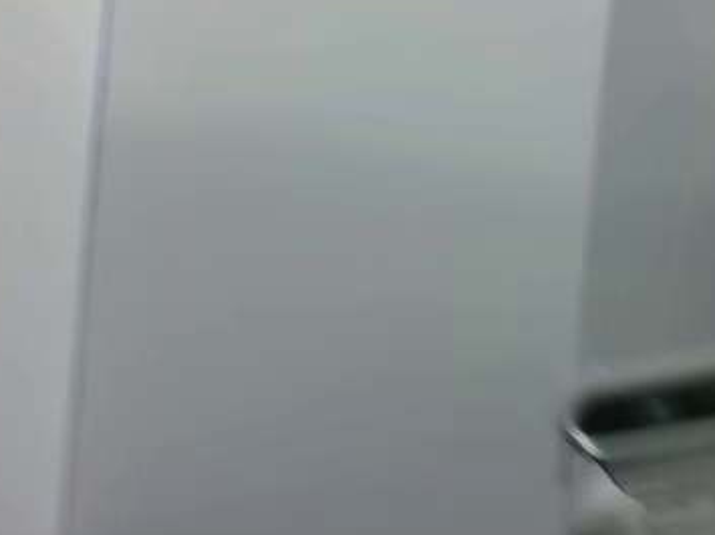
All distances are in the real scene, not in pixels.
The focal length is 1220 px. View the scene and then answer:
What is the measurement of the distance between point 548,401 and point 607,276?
36.1 cm

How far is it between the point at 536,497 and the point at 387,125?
306 millimetres

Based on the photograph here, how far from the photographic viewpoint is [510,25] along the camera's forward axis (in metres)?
0.901

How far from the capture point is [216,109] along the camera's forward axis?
0.927m

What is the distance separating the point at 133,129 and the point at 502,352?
330 millimetres

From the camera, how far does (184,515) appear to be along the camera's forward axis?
96.4 cm

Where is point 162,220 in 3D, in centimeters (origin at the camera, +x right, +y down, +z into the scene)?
(-15.1, -3.7, 94.2)

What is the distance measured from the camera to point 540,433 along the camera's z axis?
3.116 feet

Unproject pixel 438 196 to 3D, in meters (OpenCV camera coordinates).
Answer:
(0.060, -0.054, 0.922)

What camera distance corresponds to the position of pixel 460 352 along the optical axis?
94.1 cm

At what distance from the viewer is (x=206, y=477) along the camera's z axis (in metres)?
0.961

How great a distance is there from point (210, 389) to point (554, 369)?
265 millimetres

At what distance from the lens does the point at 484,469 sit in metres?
0.950

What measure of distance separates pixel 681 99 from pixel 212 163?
1.915 feet

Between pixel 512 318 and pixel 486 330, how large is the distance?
22 mm

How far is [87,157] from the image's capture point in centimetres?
93.9

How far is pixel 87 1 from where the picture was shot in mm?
920

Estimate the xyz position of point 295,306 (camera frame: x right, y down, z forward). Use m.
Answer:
(-0.048, 0.030, 0.942)
